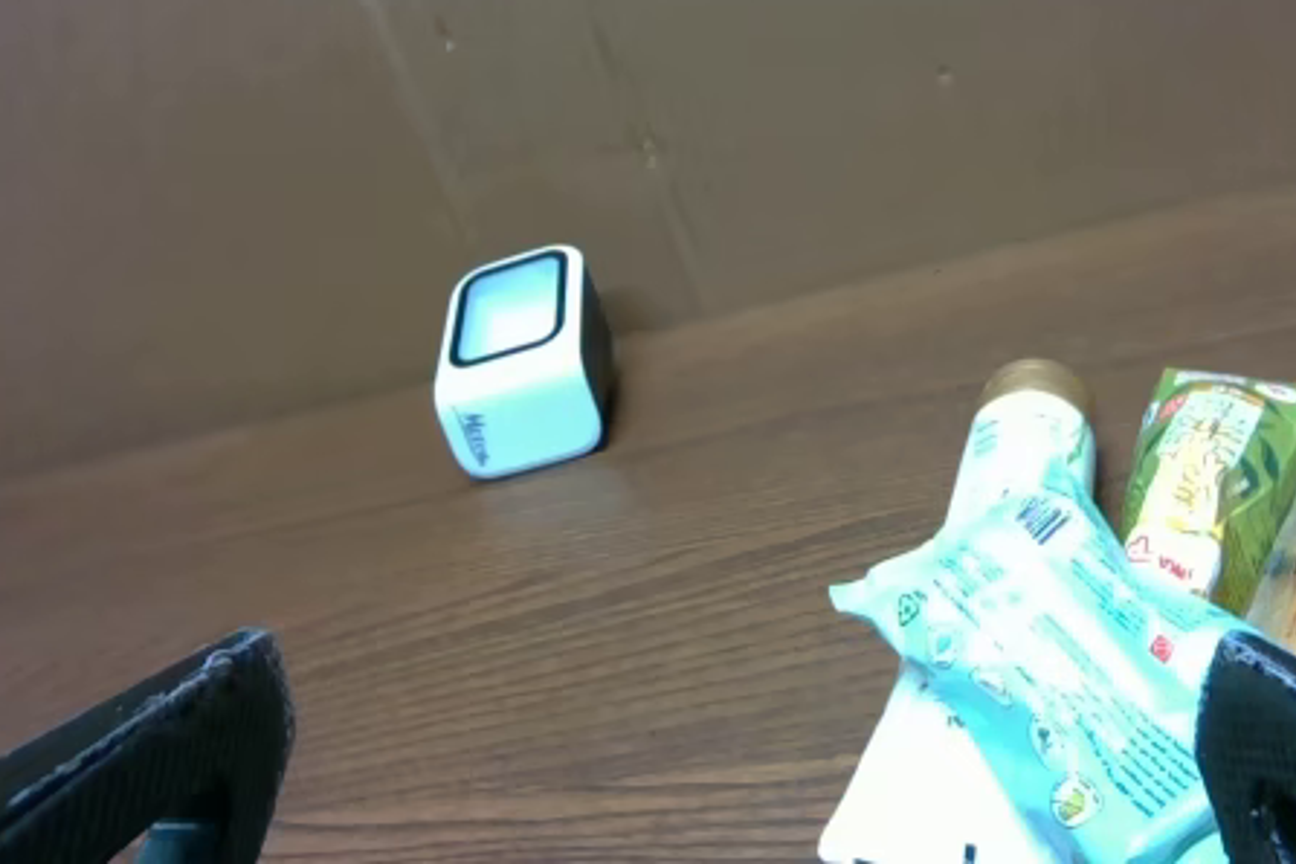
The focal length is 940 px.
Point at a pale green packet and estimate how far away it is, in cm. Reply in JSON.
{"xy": [1059, 648], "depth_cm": 23.6}
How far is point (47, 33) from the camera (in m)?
0.64
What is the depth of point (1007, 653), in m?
0.24
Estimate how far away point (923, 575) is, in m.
0.27
